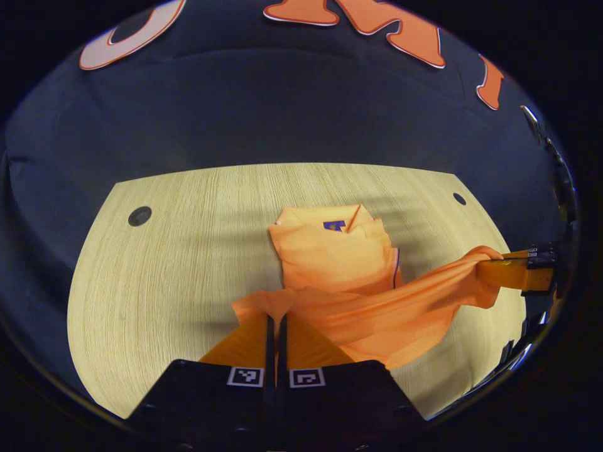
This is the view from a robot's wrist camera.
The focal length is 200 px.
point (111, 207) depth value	33 cm
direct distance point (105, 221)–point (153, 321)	32 cm
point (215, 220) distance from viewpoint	34 cm
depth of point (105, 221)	30 cm
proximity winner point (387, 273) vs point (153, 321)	point (153, 321)
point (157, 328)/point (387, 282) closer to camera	point (157, 328)
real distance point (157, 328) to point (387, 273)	37 cm
